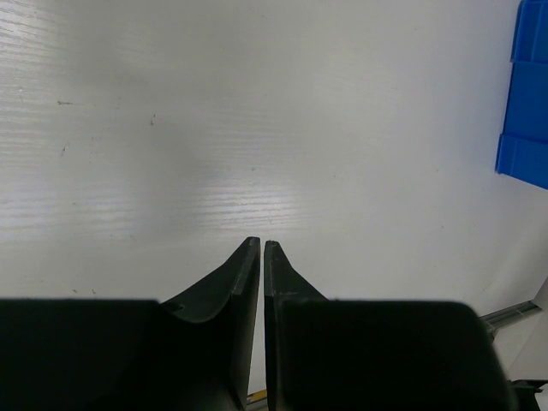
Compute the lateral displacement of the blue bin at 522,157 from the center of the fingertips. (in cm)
27.8 centimeters right
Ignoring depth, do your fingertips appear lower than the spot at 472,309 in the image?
no
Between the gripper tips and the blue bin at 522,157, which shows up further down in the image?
the gripper tips
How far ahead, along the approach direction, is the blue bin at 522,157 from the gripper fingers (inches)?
7.7 inches
